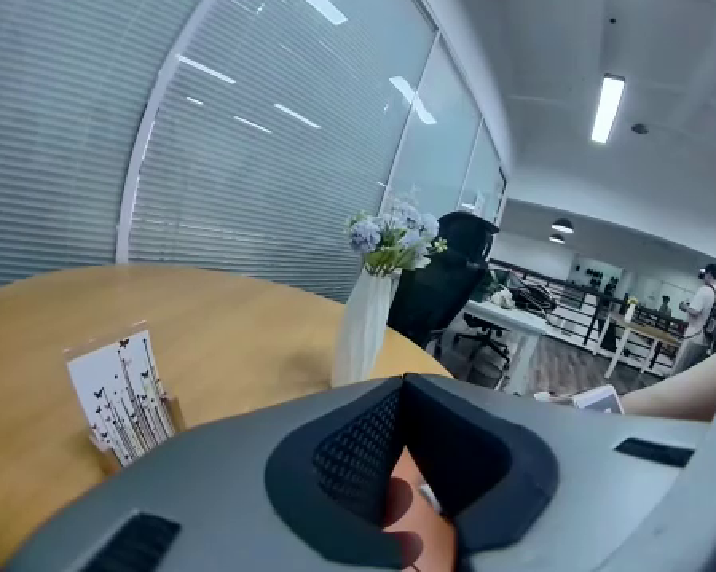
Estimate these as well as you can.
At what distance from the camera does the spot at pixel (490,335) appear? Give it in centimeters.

around 242.5cm

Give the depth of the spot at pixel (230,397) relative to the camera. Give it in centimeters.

around 33.6cm

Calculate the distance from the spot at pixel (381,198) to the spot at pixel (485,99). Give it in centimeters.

around 187.3cm

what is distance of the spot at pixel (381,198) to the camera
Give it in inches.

around 51.8in

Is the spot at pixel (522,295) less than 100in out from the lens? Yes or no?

yes

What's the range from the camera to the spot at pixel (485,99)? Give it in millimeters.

around 1792mm

